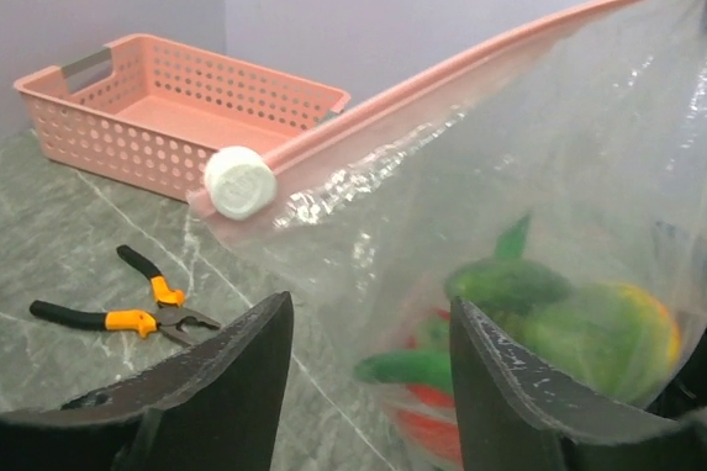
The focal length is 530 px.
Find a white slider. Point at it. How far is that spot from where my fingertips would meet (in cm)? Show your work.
Where the fingertips would meet: at (370, 307), depth: about 14.9 cm
White slider: at (239, 181), depth: about 11.8 cm
Ahead = object depth - fingertip depth = 11.8 - 14.9 = -3.1 cm
Right of the fingertips: about -2.8 cm
Down from the fingertips: about -3.1 cm
Straight-line distance = sqrt(ahead^2 + right^2 + down^2) = sqrt((-3.1)^2 + (-2.8)^2 + (-3.1)^2) = 5.2 cm
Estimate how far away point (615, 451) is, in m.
0.043
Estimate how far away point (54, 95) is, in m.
0.564
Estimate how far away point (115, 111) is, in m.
0.663
